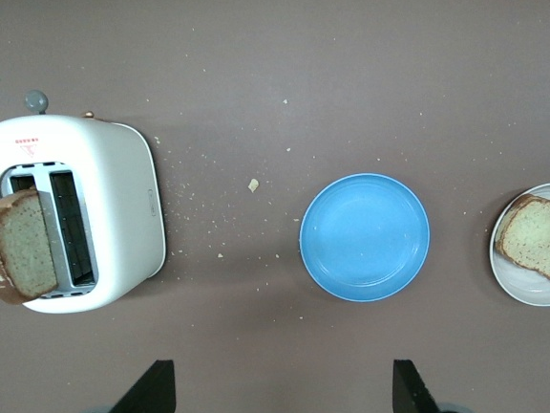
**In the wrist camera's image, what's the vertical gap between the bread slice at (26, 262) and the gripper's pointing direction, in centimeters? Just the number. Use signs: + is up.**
0.9

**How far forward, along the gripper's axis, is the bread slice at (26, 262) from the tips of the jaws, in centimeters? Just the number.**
20.7

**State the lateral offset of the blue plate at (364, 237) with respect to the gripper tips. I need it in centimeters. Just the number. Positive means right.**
9.7

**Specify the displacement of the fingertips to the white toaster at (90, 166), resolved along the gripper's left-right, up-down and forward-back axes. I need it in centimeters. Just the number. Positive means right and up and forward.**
(-22.8, 10.8, 24.5)

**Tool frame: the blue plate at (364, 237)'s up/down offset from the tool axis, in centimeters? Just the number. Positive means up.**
1.0

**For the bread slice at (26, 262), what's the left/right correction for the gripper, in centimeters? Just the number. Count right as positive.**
-27.5

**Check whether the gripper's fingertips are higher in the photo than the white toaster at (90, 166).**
no

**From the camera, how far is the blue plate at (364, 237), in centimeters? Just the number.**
58.3

